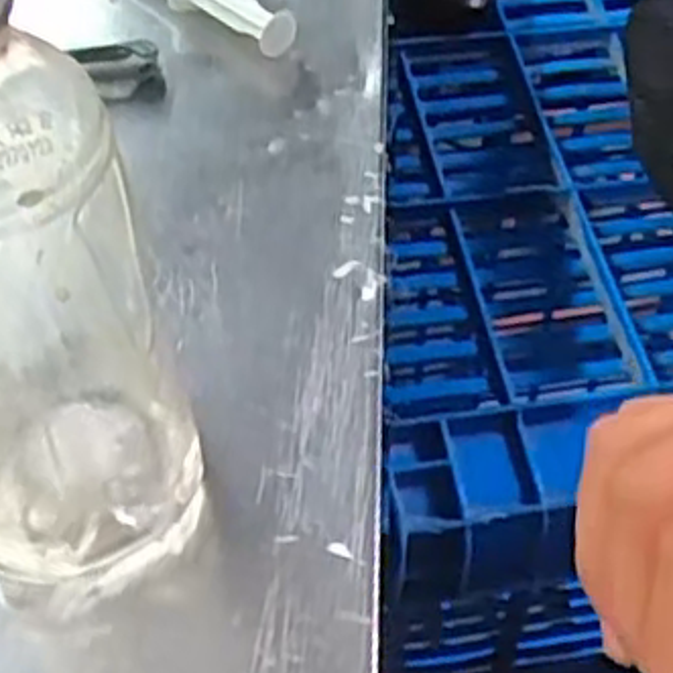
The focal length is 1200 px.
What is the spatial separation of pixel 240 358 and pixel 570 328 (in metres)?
0.19

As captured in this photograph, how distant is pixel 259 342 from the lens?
366mm

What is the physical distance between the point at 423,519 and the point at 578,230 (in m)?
0.17

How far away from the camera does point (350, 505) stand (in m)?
0.33

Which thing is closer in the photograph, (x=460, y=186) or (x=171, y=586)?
(x=171, y=586)

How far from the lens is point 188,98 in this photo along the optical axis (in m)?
0.44

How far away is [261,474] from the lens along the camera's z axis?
0.34 metres

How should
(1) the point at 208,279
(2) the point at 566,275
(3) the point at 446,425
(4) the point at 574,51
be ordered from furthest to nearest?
(4) the point at 574,51 → (2) the point at 566,275 → (3) the point at 446,425 → (1) the point at 208,279

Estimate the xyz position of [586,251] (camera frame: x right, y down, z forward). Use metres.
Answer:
(0.112, -0.038, 0.532)

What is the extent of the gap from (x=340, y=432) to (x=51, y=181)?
0.14 meters

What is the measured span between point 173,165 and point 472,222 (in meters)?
0.18

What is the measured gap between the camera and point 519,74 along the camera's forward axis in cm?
61.2

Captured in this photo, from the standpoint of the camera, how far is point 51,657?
30.5 cm

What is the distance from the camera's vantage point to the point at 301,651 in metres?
0.30

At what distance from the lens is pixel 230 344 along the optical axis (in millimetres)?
366

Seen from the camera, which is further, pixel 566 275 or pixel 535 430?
pixel 566 275

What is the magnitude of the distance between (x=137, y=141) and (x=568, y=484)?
20.6cm

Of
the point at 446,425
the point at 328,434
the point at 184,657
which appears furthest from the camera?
the point at 446,425

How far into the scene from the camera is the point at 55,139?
222mm

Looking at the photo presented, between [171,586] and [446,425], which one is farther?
[446,425]

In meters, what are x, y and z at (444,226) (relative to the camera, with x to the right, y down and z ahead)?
(0.049, -0.050, 0.542)

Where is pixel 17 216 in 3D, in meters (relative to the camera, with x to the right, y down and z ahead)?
(-0.058, -0.022, 0.221)
